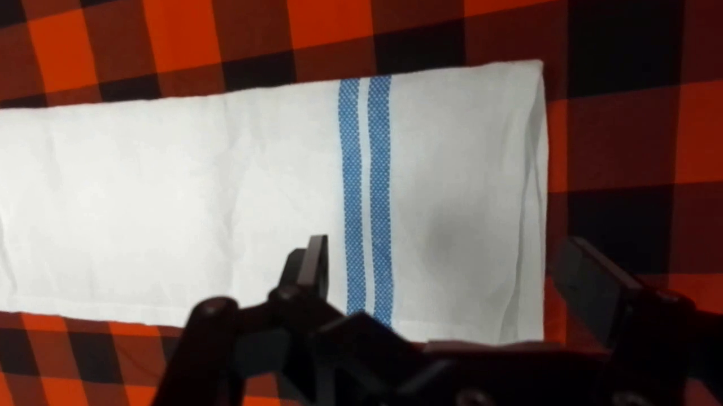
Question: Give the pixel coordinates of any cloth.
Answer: (164,203)

